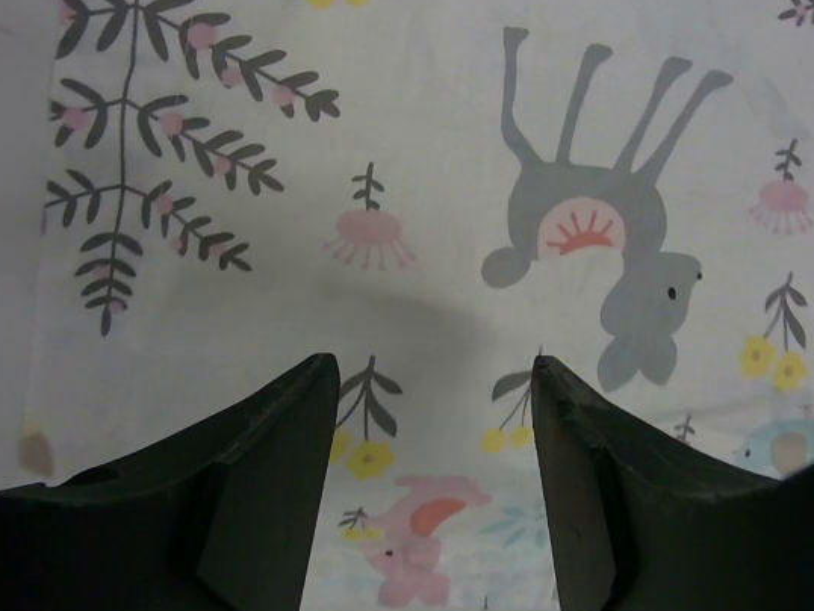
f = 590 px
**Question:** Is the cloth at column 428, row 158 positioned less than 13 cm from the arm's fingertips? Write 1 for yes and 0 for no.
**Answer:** 1

